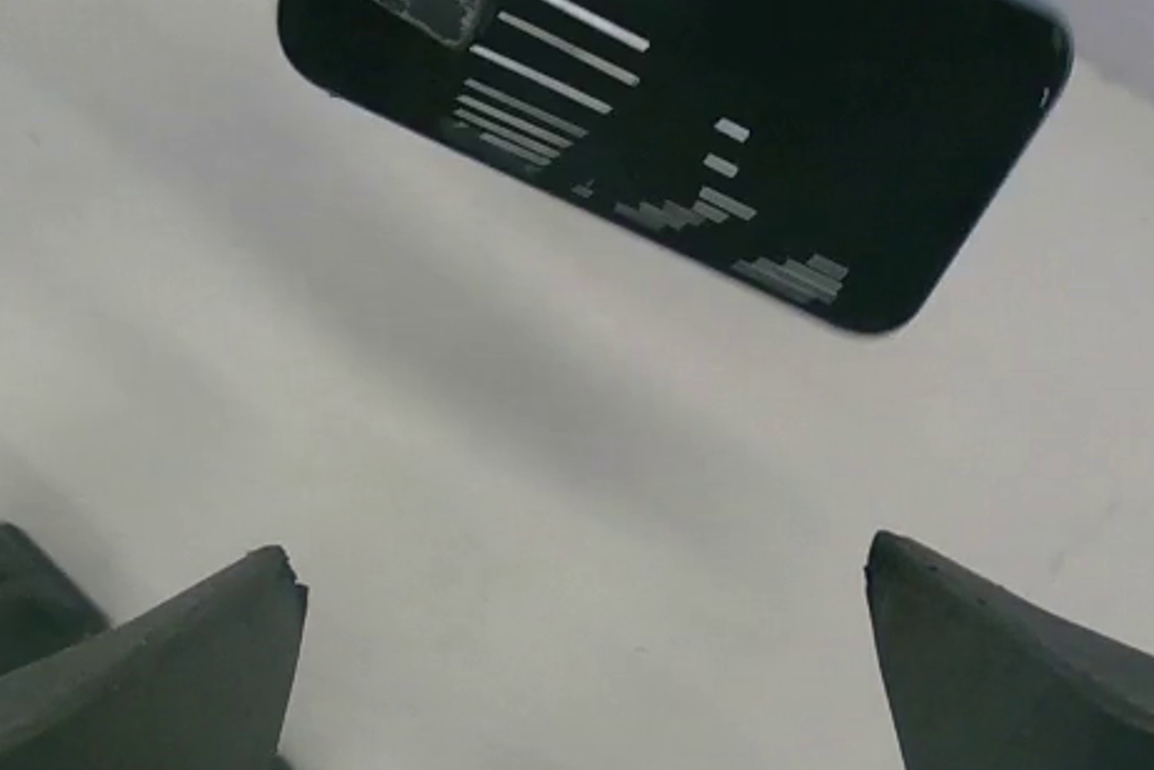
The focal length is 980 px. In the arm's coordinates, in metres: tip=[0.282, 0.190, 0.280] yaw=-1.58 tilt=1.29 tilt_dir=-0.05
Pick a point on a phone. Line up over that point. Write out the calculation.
Phone: pixel (703, 51)
Going straight down, the gripper lands at: (517, 751)
Error right in the image ≈ 0.022 m
Error up in the image ≈ 0.101 m
Image right, in the arm's axes = (cos(yaw), sin(yaw)) = (cos(-1.58), sin(-1.58)) = (-0.009, -1.000)
Image up, in the arm's axes = (-sin(yaw), cos(yaw)) = (1.000, -0.009)
Move = error right × image right + error up × image up = 0.022 × (-0.009, -1.000) + 0.101 × (1.000, -0.009) = (0.101, -0.023) m
Goal = tip + move = (0.282, 0.190) + (0.101, -0.023) = (0.383, 0.167) m
Length of the move = √(0.101² + (-0.023)²) = 0.104 m
Lined up to begin with (within 0.02 m)? 0.104 ≥ 0.02, so no
